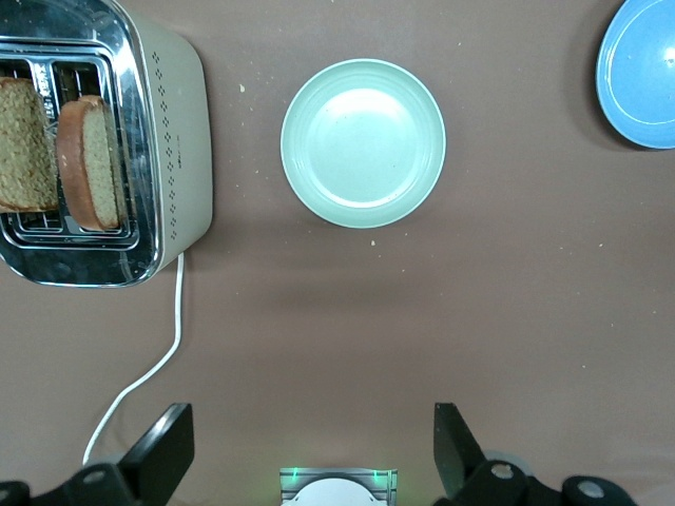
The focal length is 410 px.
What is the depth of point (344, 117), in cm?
49.7
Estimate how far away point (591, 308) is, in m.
0.58
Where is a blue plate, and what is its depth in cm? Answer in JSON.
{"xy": [641, 72], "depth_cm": 47.7}
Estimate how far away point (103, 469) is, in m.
0.11
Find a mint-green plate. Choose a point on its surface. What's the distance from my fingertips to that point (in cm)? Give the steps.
Where the fingertips would meet: pixel (315, 411), depth ≈ 16.4 cm
Mint-green plate: pixel (363, 142), depth ≈ 50.7 cm
Forward = object depth − fingertip depth = 50.7 − 16.4 = 34.3 cm
Right of the fingertips ≈ 3.8 cm
Down from the fingertips ≈ -20.5 cm
Total distance = √(forward² + right² + down²) = √(34.3² + 3.8² + (-20.5)²) = 40.1 cm
